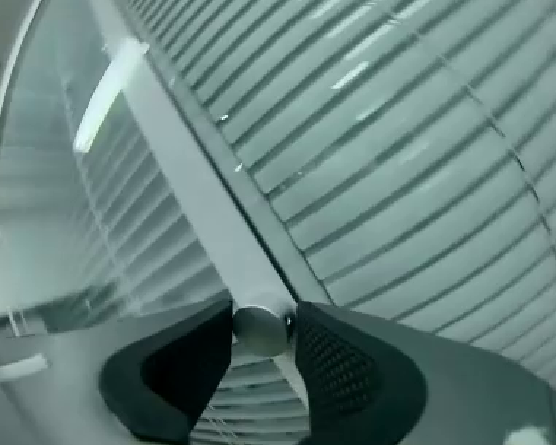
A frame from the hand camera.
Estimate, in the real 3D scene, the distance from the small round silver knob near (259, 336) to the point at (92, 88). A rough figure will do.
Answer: 30 cm.
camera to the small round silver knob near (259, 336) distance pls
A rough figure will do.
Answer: 10 cm.
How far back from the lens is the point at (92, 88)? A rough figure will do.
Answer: 18 cm.
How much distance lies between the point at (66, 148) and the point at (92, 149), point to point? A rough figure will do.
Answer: 8 cm.
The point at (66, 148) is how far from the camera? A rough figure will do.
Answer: 21 cm.
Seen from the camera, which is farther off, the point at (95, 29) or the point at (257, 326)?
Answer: The point at (95, 29).
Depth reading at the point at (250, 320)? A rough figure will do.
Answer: 10 cm.
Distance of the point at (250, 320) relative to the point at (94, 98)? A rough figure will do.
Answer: 28 cm.
